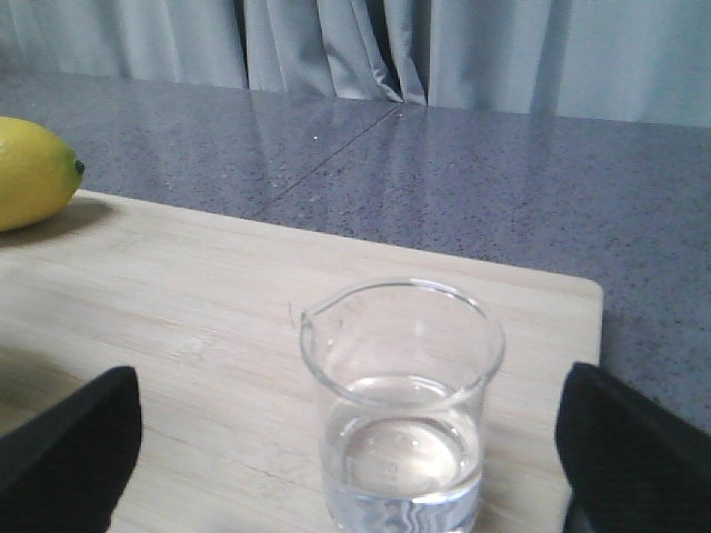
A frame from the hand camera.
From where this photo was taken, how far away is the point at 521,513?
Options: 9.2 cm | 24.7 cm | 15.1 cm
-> 15.1 cm
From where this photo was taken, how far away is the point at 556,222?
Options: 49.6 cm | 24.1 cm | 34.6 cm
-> 34.6 cm
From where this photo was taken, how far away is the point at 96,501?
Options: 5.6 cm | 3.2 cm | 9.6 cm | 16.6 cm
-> 9.6 cm
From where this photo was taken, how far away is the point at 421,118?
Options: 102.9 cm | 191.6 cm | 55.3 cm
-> 55.3 cm
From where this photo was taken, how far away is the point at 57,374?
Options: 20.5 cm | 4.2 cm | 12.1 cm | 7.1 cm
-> 20.5 cm
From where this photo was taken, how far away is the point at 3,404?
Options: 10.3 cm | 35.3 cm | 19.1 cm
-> 19.1 cm
